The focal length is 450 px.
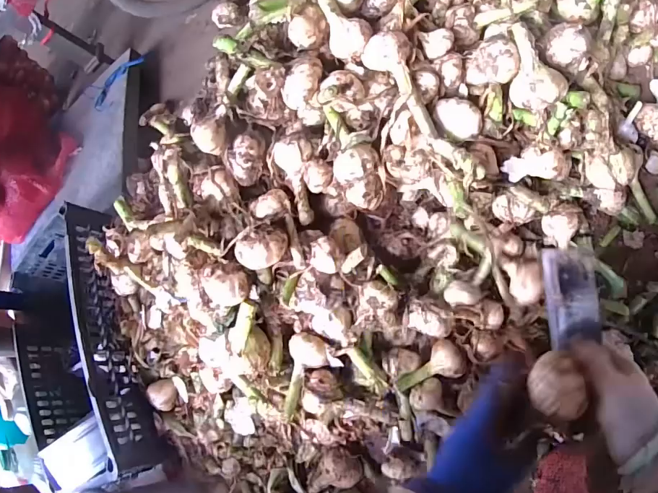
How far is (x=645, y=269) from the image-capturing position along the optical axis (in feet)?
1.52

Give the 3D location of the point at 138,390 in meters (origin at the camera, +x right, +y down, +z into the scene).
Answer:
(-0.318, 0.213, 0.637)

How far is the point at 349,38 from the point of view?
436 millimetres

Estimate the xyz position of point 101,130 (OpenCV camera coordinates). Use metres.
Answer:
(-0.512, -0.235, 0.849)

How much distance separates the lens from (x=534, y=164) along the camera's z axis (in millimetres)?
454

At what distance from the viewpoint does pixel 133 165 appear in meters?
0.80

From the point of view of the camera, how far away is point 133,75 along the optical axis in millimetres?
885

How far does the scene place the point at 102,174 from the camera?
80.4 centimetres

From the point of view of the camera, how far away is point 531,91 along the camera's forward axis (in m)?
0.41

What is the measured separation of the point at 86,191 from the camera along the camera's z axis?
82.2cm

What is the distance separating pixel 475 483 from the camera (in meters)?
0.33

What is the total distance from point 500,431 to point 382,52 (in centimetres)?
37.9

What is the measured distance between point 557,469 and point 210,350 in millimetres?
455

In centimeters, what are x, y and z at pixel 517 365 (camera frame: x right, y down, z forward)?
(15.6, 10.3, 34.5)
